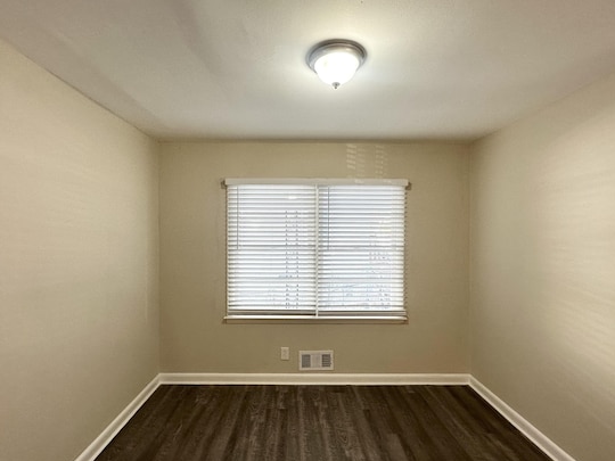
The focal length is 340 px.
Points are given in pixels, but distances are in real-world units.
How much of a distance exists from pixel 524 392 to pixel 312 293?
72.3 inches

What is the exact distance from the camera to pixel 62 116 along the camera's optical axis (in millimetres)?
1916

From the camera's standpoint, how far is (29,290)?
1.66 metres

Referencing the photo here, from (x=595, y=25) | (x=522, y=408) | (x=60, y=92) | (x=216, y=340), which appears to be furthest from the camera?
(x=216, y=340)

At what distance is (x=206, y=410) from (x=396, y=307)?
1.94m

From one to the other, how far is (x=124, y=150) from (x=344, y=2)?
2078 mm

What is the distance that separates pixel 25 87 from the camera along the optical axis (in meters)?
1.66

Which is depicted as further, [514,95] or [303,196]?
[303,196]

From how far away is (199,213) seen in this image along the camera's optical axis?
328cm

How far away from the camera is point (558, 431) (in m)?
2.19

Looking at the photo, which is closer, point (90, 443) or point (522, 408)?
point (90, 443)

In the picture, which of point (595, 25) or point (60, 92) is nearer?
point (595, 25)

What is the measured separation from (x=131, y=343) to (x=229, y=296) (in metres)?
0.92

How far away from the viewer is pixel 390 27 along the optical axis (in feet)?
4.76

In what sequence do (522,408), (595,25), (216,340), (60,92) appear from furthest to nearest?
(216,340) → (522,408) → (60,92) → (595,25)

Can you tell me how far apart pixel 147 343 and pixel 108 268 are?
3.20ft

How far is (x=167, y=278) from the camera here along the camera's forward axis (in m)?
3.28

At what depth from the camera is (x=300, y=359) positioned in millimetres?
3274

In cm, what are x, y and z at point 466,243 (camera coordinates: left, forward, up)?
(-156, 337, -13)

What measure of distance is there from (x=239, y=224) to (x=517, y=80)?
240 cm

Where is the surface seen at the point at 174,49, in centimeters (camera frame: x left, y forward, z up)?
(63, 160, 85)

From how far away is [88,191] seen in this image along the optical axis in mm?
2164

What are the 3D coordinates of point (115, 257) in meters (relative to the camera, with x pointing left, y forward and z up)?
(1.43, 2.50, -0.21)
